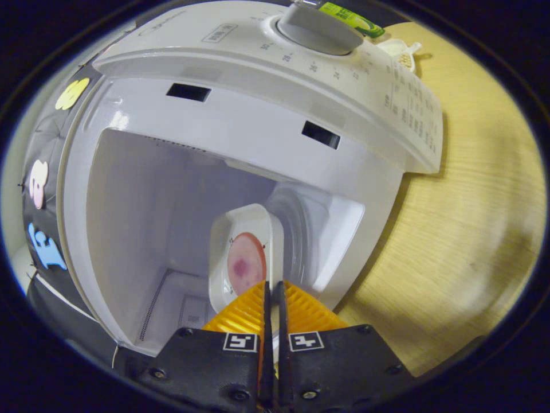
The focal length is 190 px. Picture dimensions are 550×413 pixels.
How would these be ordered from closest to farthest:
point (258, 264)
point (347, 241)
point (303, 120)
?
point (303, 120) → point (347, 241) → point (258, 264)

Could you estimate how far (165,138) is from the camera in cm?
7.6

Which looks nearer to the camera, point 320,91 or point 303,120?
point 320,91

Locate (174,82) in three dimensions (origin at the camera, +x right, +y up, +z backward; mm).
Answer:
(-52, 74, -64)

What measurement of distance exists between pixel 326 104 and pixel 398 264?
0.144 metres

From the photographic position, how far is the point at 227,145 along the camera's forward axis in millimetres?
87

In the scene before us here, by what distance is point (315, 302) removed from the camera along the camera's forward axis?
0.100 metres

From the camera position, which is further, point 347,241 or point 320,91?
point 347,241

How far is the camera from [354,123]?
82 mm

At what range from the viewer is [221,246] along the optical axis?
23.1 cm

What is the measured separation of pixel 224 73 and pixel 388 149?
4.19 inches

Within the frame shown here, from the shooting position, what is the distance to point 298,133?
93mm

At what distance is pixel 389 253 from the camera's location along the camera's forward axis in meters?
0.136

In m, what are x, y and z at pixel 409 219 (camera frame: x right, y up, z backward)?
(0.116, -0.012, -0.126)

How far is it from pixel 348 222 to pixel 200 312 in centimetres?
31.3

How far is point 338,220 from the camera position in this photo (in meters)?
0.142

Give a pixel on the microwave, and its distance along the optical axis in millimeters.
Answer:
(254, 114), 84 millimeters

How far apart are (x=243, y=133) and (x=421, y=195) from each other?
0.148 meters
